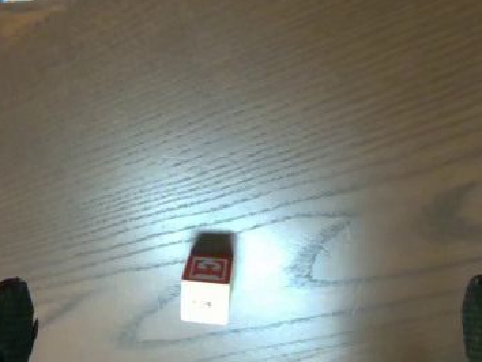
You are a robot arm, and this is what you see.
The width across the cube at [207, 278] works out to 0.03 meters.
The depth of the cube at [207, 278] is 0.27 meters.
